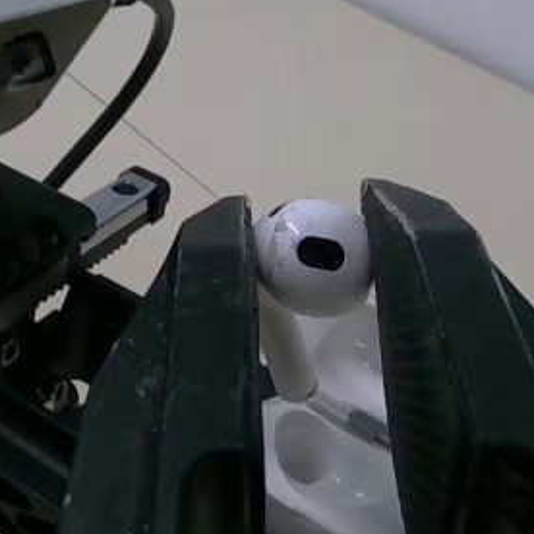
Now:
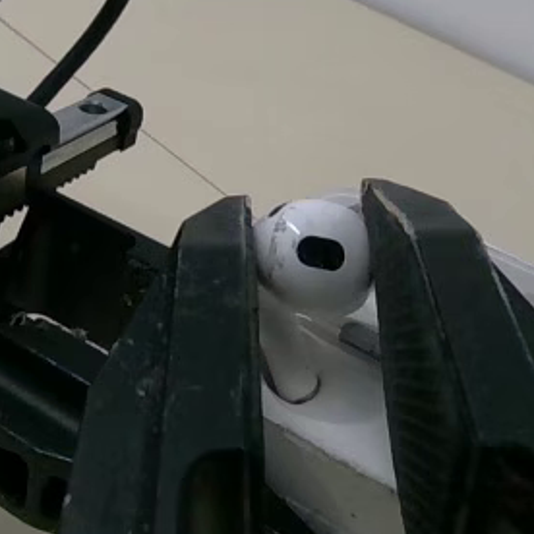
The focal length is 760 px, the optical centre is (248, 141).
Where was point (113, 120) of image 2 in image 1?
[144, 199]
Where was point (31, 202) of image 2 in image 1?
[72, 283]
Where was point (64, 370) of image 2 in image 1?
hidden
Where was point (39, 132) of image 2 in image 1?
[78, 225]
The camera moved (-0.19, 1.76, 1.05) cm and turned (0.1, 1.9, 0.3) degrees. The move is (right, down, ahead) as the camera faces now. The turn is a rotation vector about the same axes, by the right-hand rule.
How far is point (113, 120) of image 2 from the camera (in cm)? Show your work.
In image 1: (144, 199)
Lens distortion: small
Corrected for the turn = (144, 199) rotated by (-0.1, -1.9, -0.3) degrees = (118, 201)
Parallax in y = 201 − 120 = 81 px
Pixels from centre = 201 − 141 = 60 px
Depth = (focal length × move down − pixels from centre × move ahead) / parallax = (760 × 1.76 − 60 × 1.05) / 81 = (1337.6 − 63) / 81 = 1274.6 / 81 = 15.7 cm
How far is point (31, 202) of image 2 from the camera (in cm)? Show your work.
In image 1: (72, 283)
Lens distortion: small
Corrected for the turn = (72, 283) rotated by (-0.1, -1.9, -0.3) degrees = (46, 287)
Parallax in y = 287 − 202 = 85 px
Pixels from centre = 287 − 141 = 146 px
Depth = (focal length × move down − pixels from centre × move ahead) / parallax = (760 × 1.76 − 146 × 1.05) / 85 = (1337.6 − 153.3) / 85 = 1184.3 / 85 = 13.9 cm
